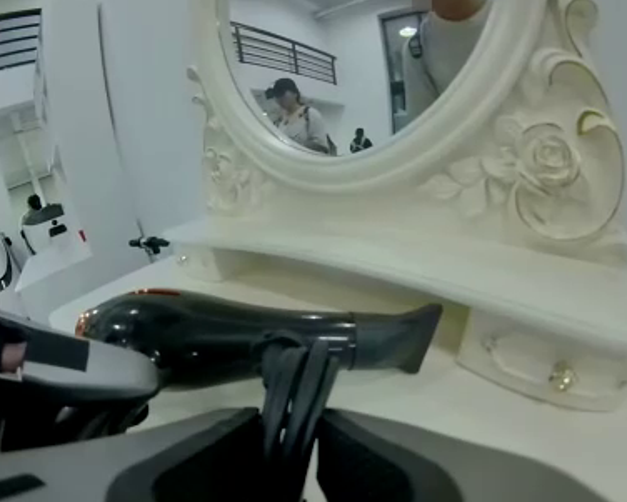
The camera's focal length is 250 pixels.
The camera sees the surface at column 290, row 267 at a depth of 17.1 inches.
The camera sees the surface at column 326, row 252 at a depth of 10.7 inches.
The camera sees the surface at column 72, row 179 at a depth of 29.8 inches.
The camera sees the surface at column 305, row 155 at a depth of 14.4 inches.
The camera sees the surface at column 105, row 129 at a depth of 32.7 inches.
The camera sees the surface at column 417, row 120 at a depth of 10.2 inches.
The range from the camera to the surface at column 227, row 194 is 19.6 inches.
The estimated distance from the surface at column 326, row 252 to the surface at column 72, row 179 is 44.5 inches.
